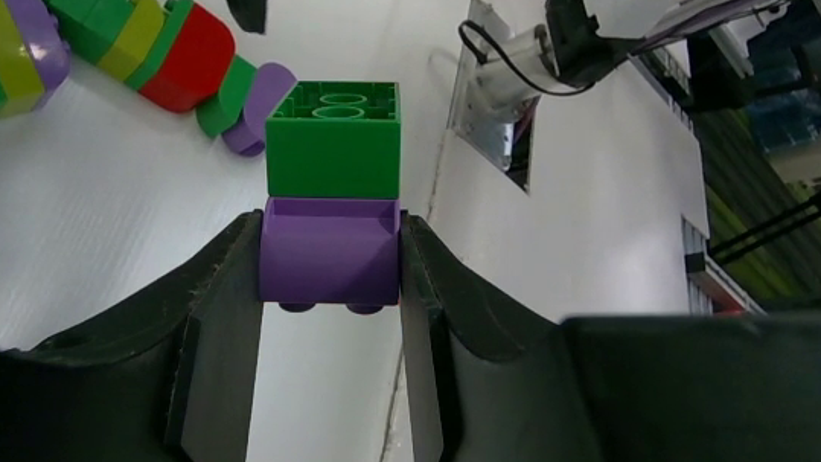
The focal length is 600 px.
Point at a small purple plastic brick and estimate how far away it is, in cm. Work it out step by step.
Position in the image: (329, 252)
Endpoints: (328, 303), (331, 199)
Span in pixels = √((331 − 328)² + (303 − 199)²) = 104 px
Physical span ≈ 2.4 cm
Distance from the camera = focal length × physical span ÷ span in pixels = 600 × 2.4 ÷ 104 = 13.8 cm
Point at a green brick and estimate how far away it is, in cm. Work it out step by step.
Position in the image: (332, 131)
Endpoints: (267, 140), (399, 140)
Span in pixels = 399 − 267 = 132 px
Physical span ≈ 3.1 cm
Distance from the camera = focal length × physical span ÷ span in pixels = 600 × 3.1 ÷ 132 = 14.1 cm
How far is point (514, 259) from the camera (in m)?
0.581
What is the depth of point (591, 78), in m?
0.557
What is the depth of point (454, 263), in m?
0.109
